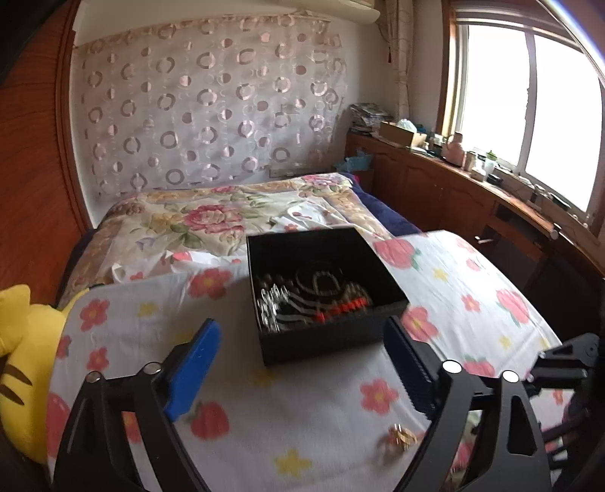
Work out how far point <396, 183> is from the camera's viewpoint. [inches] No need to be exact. 63
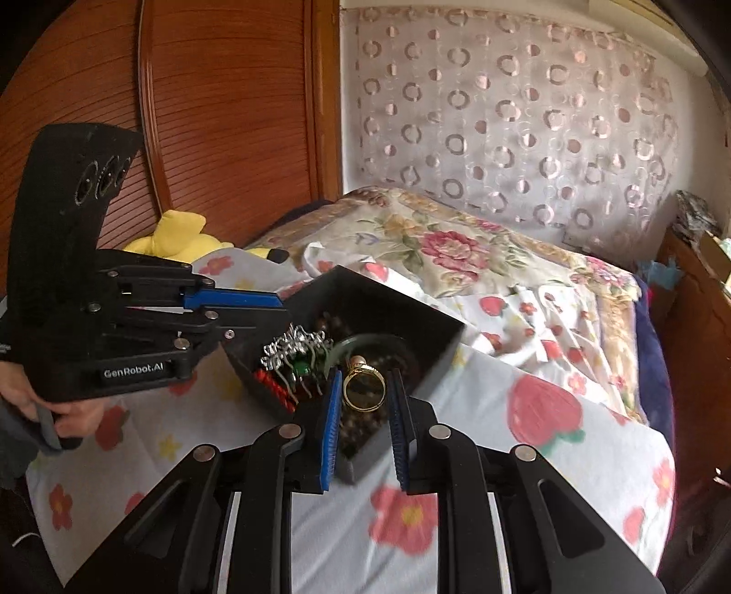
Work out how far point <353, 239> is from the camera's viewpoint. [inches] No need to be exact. 37
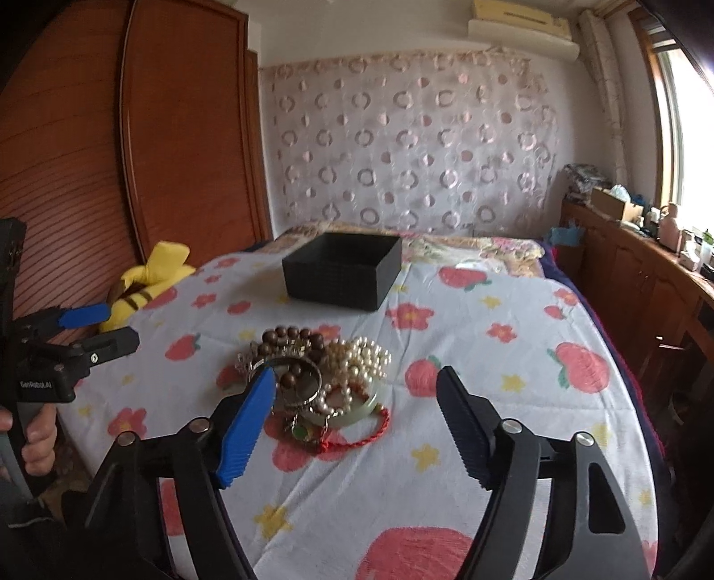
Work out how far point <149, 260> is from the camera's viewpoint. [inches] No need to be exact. 24
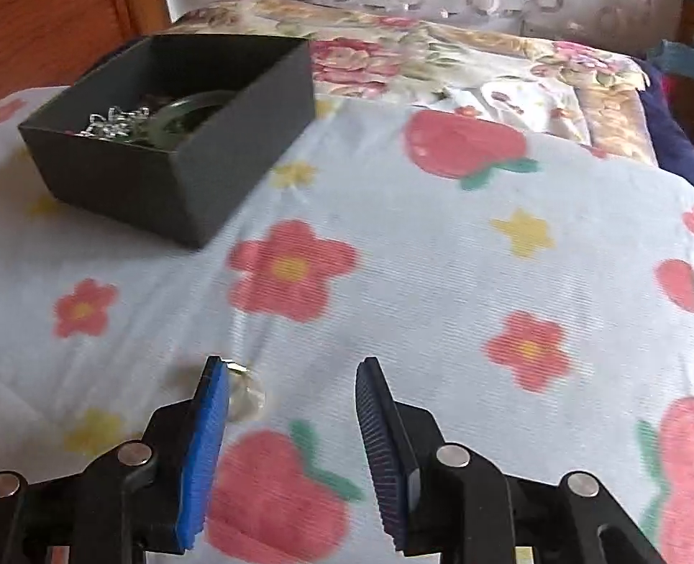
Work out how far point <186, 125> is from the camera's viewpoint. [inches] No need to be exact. 10
